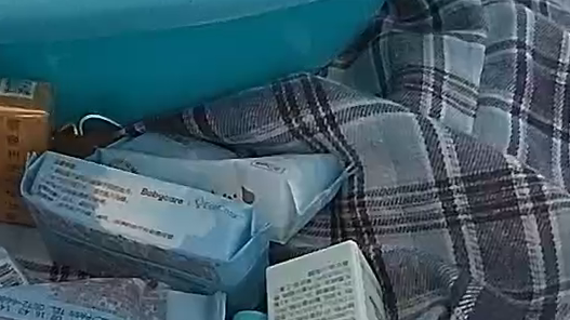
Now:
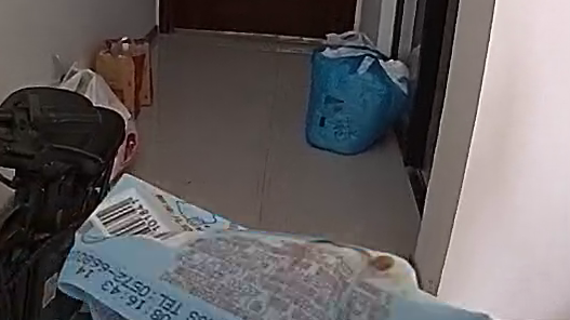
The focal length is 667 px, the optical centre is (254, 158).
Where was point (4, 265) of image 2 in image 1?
out of view
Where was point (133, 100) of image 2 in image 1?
out of view
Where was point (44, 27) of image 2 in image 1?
out of view
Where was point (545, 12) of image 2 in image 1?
out of view
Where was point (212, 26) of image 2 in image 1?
out of view
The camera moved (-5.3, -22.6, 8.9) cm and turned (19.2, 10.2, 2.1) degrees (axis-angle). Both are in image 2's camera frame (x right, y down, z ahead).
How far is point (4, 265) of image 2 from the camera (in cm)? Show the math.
Same point in image 1: out of view, so can't triangulate
Depth ≈ 108.8 cm
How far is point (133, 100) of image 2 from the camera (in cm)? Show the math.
Same point in image 1: out of view, so can't triangulate
Depth ≈ 279.9 cm
